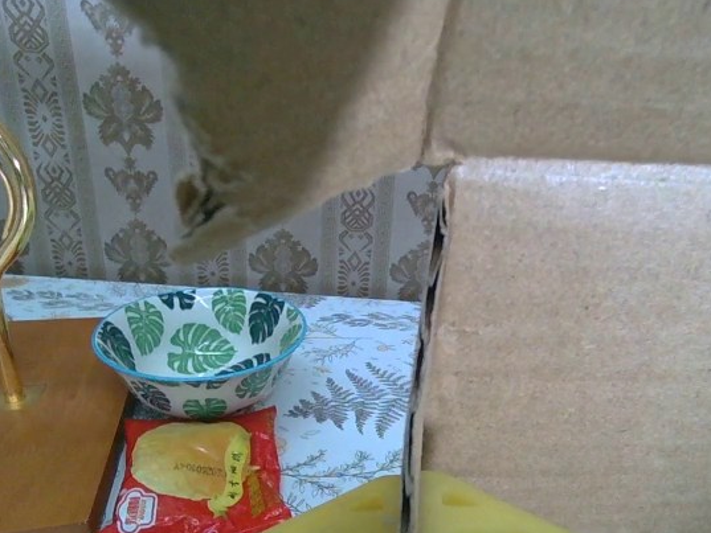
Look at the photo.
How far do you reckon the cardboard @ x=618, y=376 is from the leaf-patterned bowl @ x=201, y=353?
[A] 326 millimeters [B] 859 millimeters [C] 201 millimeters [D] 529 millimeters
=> [A]
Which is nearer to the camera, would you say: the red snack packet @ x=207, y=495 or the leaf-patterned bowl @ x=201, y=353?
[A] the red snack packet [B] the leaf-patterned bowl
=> [A]
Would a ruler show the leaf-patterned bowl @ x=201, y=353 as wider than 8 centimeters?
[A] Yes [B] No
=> [A]
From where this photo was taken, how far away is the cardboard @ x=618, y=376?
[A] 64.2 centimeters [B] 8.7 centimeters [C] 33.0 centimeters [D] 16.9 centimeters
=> [B]
